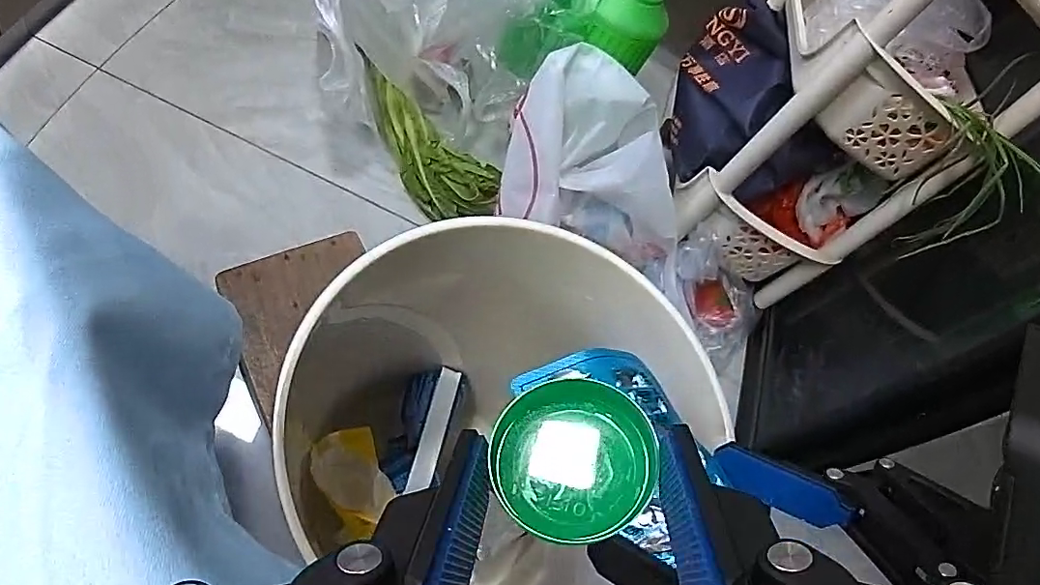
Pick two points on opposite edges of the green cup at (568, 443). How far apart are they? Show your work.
Physical size ≈ 3.6 cm
Opposite edges: (548, 382), (600, 539)
Apparent size = sqrt((600 - 548)^2 + (539 - 382)^2) = 165 px
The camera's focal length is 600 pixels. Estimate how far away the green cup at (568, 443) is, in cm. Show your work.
Distance = focal length * physical size / apparent size = 600 * 3.6 / 165 = 13.1 cm
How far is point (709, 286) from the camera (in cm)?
87.3
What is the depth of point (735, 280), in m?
0.866
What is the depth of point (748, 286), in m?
0.884
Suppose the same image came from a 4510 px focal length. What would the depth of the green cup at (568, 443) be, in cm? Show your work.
Distance = focal length * physical size / apparent size = 4510 * 3.6 / 165 = 98.4 cm
